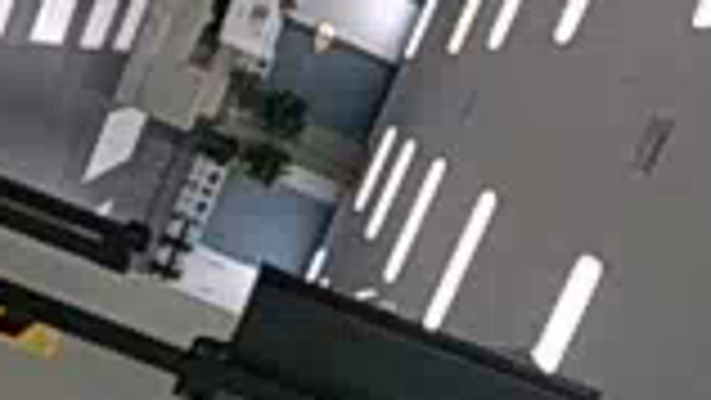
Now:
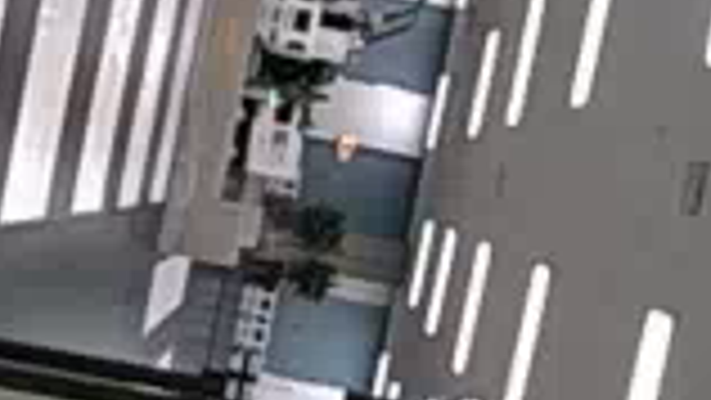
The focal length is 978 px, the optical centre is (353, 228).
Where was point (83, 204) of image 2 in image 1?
[43, 34]
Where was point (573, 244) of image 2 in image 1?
[526, 178]
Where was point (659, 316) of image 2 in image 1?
[590, 261]
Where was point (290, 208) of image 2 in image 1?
[256, 87]
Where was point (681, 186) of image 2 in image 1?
[641, 140]
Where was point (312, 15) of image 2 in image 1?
out of view
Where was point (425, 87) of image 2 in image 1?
out of view
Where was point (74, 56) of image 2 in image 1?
out of view
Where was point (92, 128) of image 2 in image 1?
out of view
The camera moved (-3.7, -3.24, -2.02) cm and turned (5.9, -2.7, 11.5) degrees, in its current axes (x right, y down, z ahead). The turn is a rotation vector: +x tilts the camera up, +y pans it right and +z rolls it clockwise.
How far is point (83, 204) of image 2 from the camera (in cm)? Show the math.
In image 1: (43, 34)
Lens distortion: small
Without the rotation = (43, 34) rotated by (-5.9, 2.7, -11.5) degrees = (75, 197)
Disparity in x = 75 - 83 = -8 px, too small to triangulate
Estimated depth ≈ 427.5 cm
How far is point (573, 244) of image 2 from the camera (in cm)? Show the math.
In image 1: (526, 178)
Lens distortion: small
Without the rotation = (526, 178) rotated by (-5.9, 2.7, -11.5) degrees = (570, 240)
Disparity in y = 240 - 244 = -4 px, too small to triangulate
Estimated depth ≈ 593.4 cm
